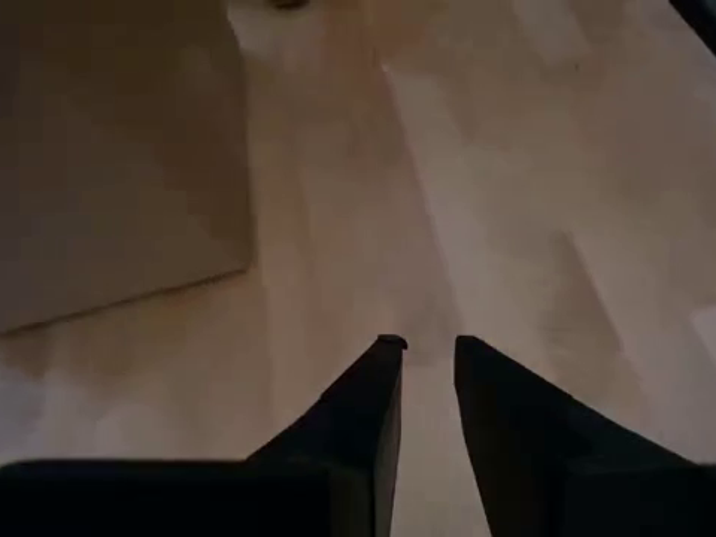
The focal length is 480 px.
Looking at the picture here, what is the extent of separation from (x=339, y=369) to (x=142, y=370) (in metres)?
0.146

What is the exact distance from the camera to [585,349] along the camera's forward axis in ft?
0.923

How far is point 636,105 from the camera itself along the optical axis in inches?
13.88

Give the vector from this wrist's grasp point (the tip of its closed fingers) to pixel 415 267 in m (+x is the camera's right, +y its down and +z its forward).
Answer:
(0.025, -0.021, 0.226)

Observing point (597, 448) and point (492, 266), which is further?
point (492, 266)

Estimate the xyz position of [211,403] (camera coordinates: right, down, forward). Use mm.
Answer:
(-97, 90, 324)

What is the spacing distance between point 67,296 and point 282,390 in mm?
165

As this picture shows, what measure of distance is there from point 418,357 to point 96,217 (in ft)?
0.660

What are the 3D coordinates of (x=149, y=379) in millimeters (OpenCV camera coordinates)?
(-146, 78, 344)

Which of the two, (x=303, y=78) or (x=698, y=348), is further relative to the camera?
(x=303, y=78)

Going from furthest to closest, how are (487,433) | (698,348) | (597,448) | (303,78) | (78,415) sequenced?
(303,78) > (78,415) > (698,348) > (487,433) > (597,448)

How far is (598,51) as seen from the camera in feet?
1.267

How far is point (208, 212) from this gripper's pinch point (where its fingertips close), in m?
0.226

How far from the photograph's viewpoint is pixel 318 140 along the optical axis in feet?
1.354

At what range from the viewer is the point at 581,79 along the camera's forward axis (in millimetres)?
376

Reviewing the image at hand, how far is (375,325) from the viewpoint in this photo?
322 mm

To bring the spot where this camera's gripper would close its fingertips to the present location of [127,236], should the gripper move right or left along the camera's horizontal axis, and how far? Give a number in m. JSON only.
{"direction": "left", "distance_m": 0.149}

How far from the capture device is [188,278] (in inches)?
14.03

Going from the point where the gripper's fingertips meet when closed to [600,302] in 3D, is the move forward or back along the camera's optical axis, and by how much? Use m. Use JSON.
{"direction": "forward", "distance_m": 0.184}

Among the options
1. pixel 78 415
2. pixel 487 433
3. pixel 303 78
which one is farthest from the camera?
pixel 303 78

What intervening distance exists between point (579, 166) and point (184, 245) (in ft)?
0.914

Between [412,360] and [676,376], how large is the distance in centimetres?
15.2

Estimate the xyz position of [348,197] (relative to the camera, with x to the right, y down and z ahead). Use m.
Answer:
(-0.007, -0.055, 0.377)

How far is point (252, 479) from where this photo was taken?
0.111 ft

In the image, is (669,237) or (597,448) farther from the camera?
(669,237)

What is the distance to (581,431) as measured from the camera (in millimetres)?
62

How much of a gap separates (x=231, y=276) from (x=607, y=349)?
26.3cm
